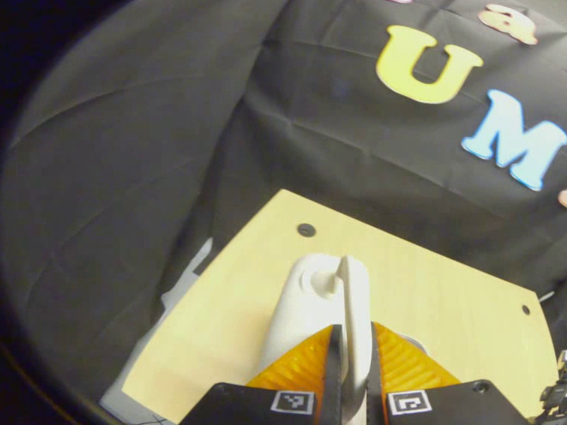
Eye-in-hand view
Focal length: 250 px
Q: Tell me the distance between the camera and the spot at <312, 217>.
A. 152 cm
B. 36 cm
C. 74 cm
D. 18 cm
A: C
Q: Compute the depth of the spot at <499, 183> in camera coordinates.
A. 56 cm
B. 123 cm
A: A
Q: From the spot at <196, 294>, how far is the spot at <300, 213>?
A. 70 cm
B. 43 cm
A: B
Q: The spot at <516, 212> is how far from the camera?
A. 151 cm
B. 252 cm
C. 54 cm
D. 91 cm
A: C
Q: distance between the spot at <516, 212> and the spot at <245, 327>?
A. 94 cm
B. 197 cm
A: A
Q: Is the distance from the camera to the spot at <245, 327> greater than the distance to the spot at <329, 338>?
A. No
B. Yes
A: B
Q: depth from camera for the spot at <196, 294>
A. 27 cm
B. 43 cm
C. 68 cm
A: B
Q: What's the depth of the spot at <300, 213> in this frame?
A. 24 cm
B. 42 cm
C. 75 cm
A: C
